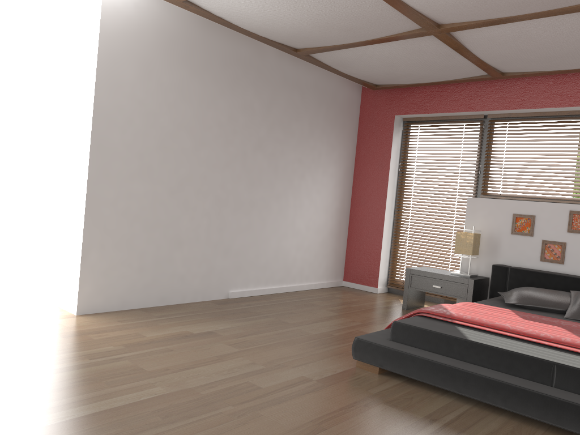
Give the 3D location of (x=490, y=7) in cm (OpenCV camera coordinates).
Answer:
(129, -135, 322)

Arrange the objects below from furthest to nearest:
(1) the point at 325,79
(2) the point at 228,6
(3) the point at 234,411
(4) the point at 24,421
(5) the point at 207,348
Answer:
1. (1) the point at 325,79
2. (2) the point at 228,6
3. (5) the point at 207,348
4. (3) the point at 234,411
5. (4) the point at 24,421

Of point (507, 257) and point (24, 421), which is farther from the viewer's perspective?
point (507, 257)

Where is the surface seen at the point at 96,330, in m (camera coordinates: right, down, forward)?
(-1.30, 0.76, 3.38)

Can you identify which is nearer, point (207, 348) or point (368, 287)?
point (207, 348)

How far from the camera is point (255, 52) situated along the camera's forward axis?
15.8 ft

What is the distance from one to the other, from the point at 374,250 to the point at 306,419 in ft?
12.6

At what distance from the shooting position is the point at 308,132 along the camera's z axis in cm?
551

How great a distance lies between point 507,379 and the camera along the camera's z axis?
8.37 feet

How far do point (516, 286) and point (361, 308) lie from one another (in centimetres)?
145

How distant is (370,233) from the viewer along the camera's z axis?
603cm

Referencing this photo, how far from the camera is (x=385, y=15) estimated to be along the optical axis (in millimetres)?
3549

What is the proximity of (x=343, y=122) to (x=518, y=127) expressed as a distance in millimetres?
1906

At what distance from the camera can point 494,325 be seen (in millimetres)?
3058

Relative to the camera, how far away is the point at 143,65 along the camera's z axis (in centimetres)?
393

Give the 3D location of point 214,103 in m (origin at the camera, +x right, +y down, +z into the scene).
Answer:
(-0.68, -1.02, 4.49)

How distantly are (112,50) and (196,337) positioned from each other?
2.19 m

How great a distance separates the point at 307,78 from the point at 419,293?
259cm

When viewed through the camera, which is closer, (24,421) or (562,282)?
(24,421)

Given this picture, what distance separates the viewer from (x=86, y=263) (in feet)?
12.2

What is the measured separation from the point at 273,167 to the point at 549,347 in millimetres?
3096

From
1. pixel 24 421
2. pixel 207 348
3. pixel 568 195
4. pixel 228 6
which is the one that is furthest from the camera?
pixel 568 195

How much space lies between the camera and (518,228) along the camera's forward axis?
482 centimetres
